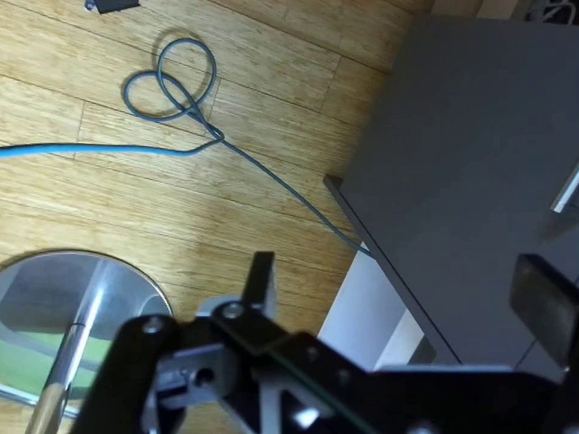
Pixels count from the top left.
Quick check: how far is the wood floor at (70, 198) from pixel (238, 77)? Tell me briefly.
Roughly 0.476 meters in a straight line.
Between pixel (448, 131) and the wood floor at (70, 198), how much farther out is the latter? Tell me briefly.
About 0.345 meters further away.
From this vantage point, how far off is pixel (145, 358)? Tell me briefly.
0.097 meters, roughly.
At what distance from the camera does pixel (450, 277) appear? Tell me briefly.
I'd estimate 0.570 meters.
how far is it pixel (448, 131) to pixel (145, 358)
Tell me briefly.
Around 0.685 meters, point to point.
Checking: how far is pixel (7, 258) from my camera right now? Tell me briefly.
About 1.076 meters.
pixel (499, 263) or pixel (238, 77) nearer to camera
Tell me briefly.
Pixel (499, 263) is nearer the lens.
